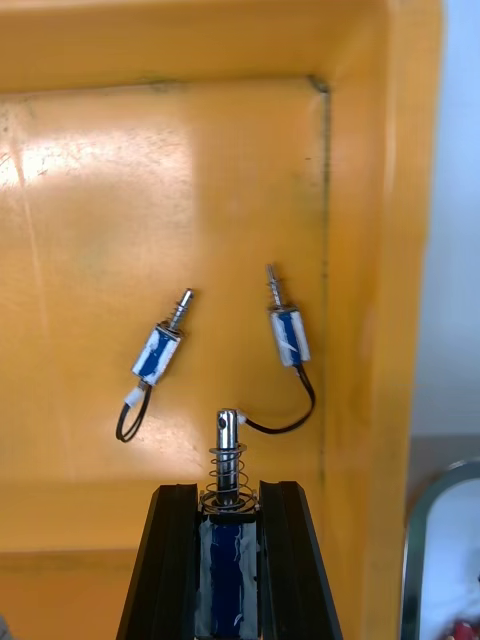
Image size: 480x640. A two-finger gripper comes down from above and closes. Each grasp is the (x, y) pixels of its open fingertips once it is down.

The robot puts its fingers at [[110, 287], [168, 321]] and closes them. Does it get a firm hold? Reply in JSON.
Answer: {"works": false, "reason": "finger_hits_object"}

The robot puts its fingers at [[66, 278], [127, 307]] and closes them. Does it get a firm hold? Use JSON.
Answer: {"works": false, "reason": "misses"}

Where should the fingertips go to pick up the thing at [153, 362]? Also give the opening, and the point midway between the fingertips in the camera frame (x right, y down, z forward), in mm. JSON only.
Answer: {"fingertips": [[132, 324], [193, 358]], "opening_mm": 38, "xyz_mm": [-37, 17, 215]}

